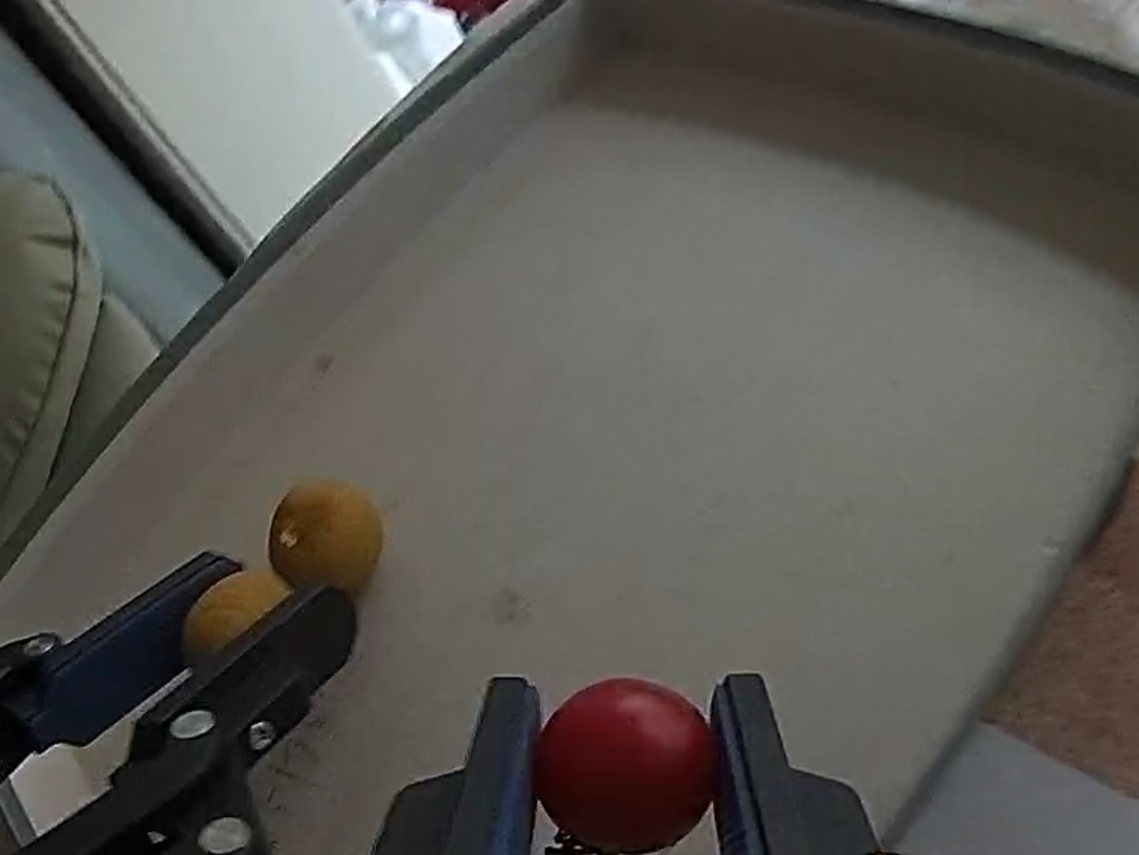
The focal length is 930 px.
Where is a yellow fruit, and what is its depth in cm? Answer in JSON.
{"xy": [327, 524], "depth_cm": 18.6}
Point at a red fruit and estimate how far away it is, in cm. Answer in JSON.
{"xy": [628, 748], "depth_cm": 10.7}
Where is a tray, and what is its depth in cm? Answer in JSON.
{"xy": [719, 327], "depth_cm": 21.5}
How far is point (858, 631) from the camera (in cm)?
16.8
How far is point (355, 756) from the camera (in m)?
0.19
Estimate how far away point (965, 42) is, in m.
0.20
